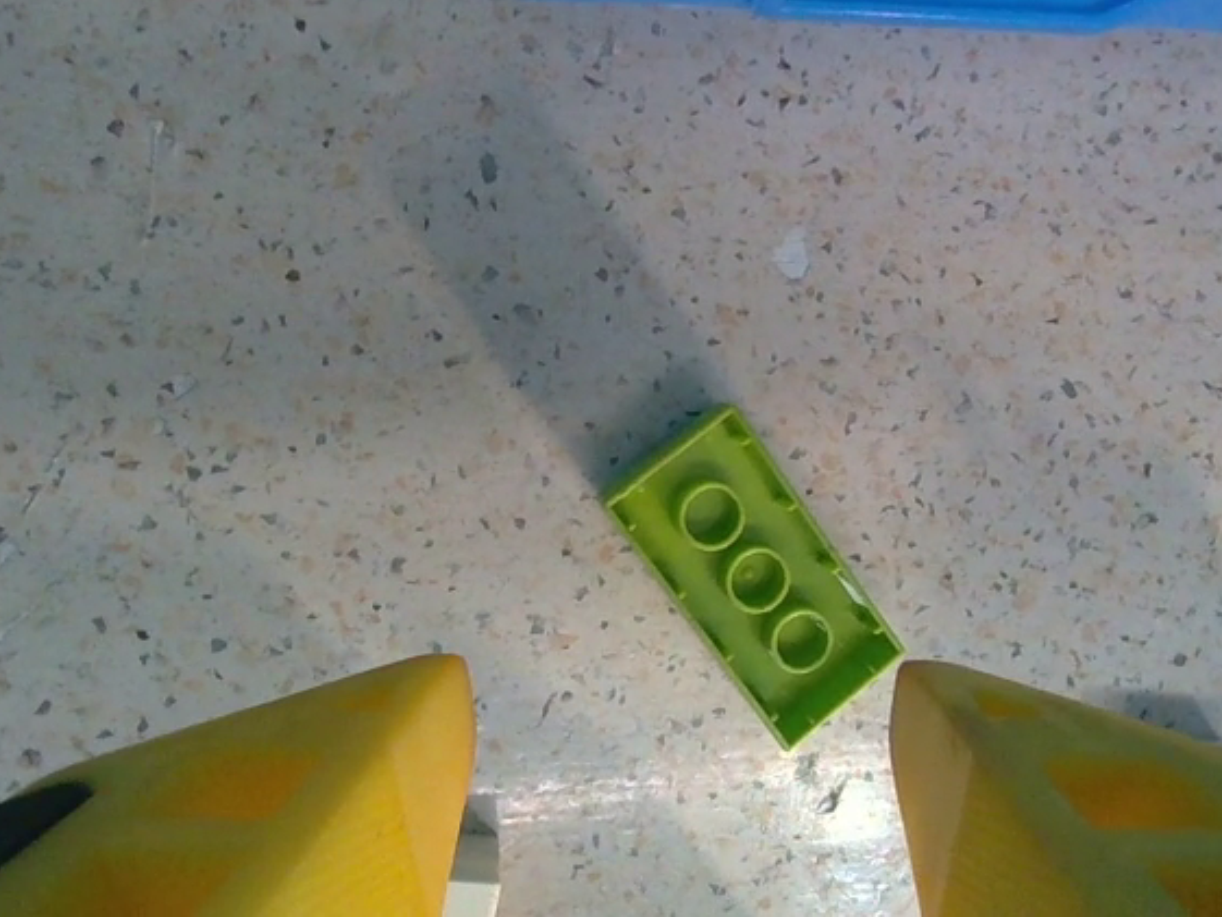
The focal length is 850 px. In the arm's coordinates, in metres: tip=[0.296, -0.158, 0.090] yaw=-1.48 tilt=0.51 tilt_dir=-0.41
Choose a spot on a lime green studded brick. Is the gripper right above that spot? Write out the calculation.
Lime green studded brick: pixel (754, 573)
Going straight down, the gripper lands at: (579, 552)
Gap right in the picture ≈ 0.034 m
Gap up in the picture ≈ -0.004 m
Picture right, in the arm's axes = (cos(yaw), sin(yaw)) = (cos(-1.48), sin(-1.48)) = (0.091, -0.996)
Picture up, in the arm's axes = (-sin(yaw), cos(yaw)) = (0.996, 0.091)
Move = gap right × picture right + gap up × picture up = 0.034 × (0.091, -0.996) + (-0.004) × (0.996, 0.091) = (-0.001, -0.034) m
Target = tip + move = (0.296, -0.158) + (-0.001, -0.034) = (0.295, -0.192) m
Distance to move = √((-0.001)² + (-0.034)²) = 0.034 m
Lined up (within 0.02 m)? 0.034 ≥ 0.02, so no
